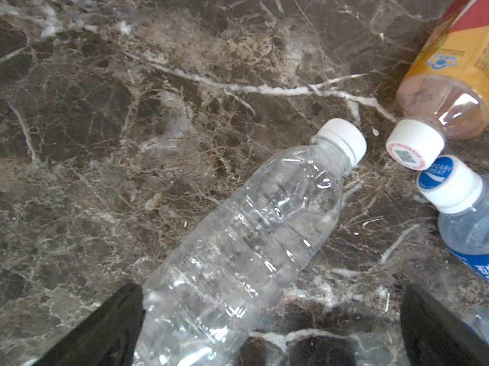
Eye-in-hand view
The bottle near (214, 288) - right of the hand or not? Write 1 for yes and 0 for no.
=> 0
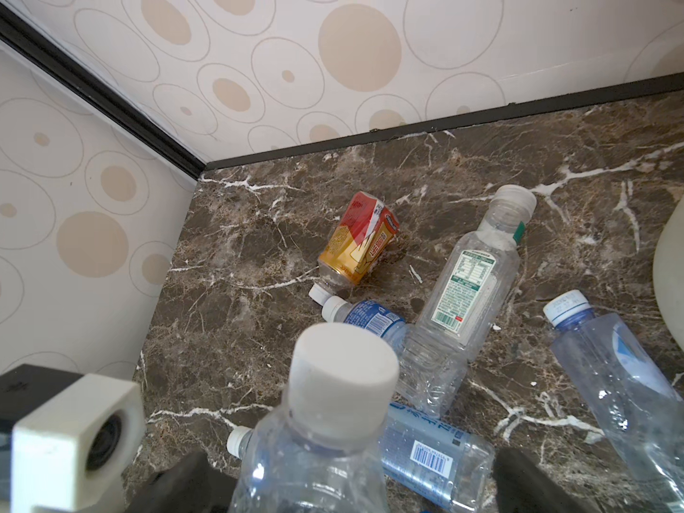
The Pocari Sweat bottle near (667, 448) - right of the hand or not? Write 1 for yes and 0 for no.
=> 1
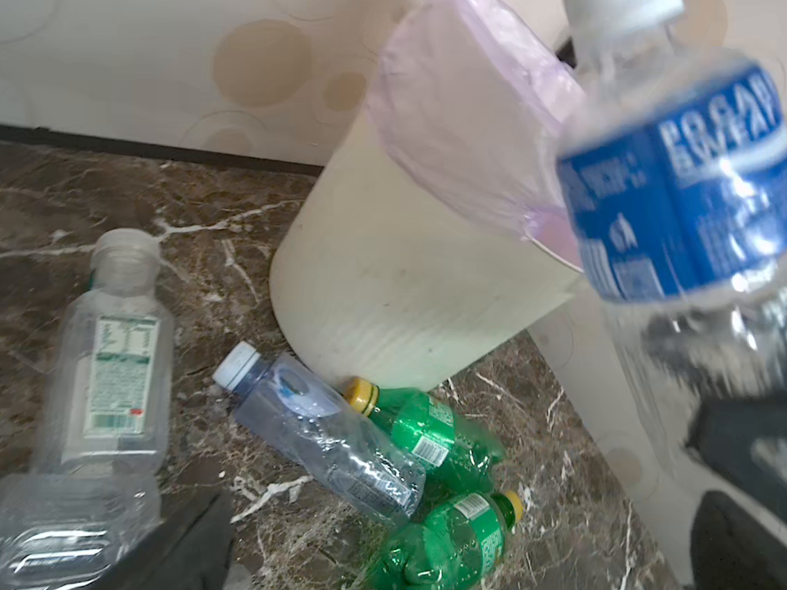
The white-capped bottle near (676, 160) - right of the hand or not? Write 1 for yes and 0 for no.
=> 1
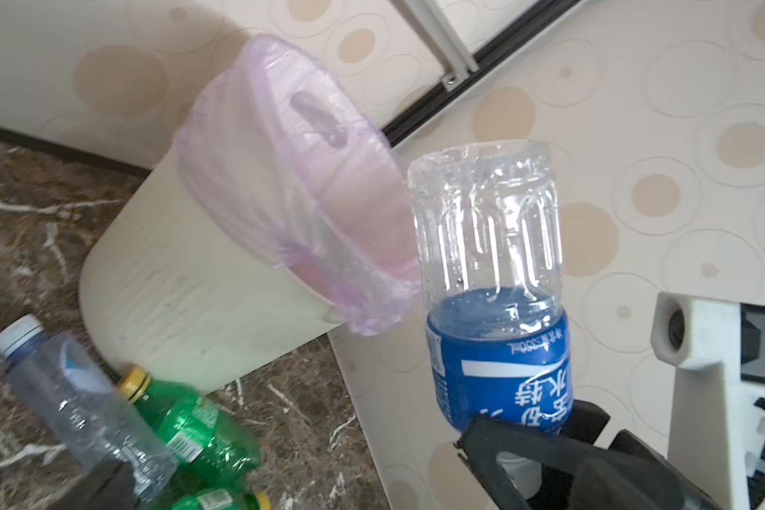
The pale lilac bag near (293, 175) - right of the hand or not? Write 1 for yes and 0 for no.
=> 0
